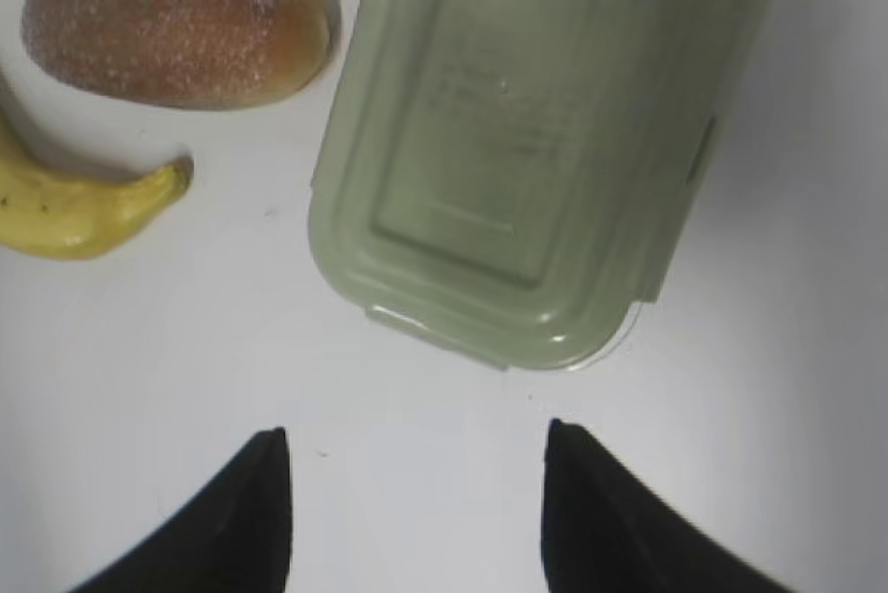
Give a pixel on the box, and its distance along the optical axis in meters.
(534,177), 0.202 m
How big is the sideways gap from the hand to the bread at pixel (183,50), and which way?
left 0.074 m
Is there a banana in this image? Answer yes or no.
yes
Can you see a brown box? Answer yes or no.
no
